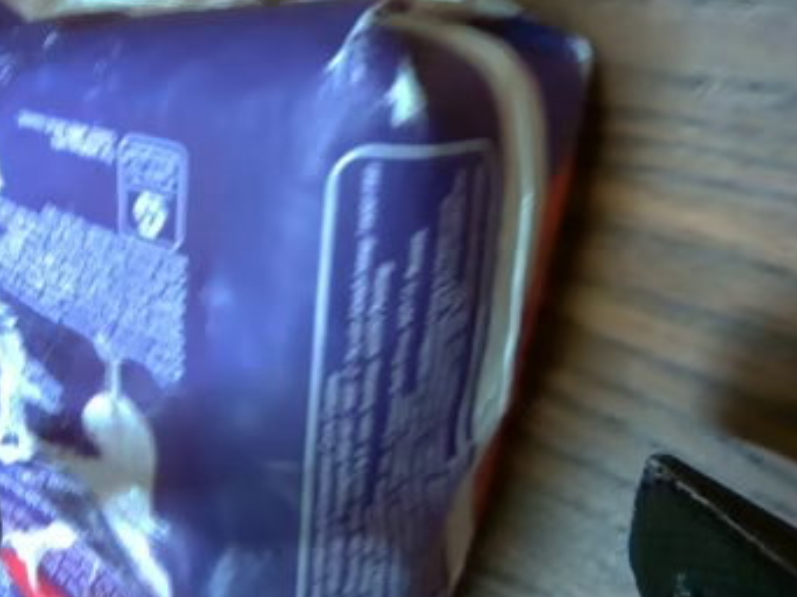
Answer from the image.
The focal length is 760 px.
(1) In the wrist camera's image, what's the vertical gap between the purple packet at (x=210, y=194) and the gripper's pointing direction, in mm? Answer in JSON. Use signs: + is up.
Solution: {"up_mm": 39}
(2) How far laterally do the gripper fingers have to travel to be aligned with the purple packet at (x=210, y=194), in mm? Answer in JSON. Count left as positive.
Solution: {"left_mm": 11}
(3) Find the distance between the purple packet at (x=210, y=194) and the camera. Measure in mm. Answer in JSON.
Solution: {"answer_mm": 82}
